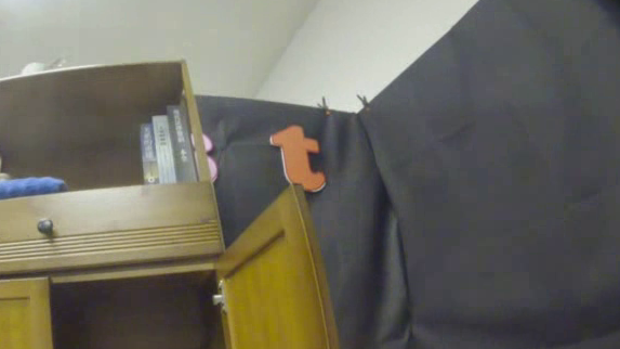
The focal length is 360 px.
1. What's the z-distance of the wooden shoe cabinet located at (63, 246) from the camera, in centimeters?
The camera is 40.9 centimeters from the wooden shoe cabinet located at (63, 246).
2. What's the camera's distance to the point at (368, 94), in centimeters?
163.5 centimeters or so.
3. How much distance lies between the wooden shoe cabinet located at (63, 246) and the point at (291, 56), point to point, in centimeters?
I get 224.9 centimeters.
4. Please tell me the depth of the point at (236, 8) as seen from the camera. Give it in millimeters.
I'd estimate 2053 millimeters.
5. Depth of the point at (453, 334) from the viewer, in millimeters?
The camera is 906 millimeters from the point at (453, 334).
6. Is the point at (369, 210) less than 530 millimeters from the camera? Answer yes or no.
No.
